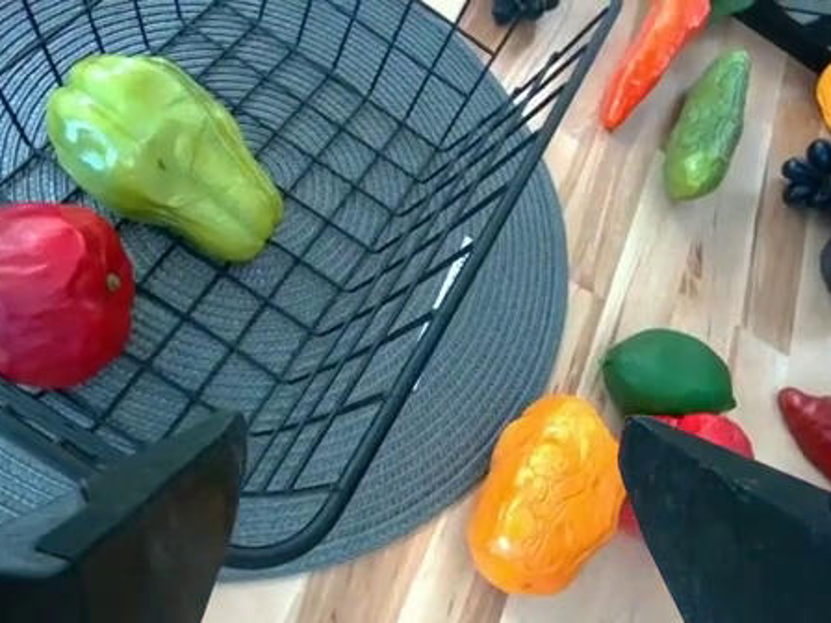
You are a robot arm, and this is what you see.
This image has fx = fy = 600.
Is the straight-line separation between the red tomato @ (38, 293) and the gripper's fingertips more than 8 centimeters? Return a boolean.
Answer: True
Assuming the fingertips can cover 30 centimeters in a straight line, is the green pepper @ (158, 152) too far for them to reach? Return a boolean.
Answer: False
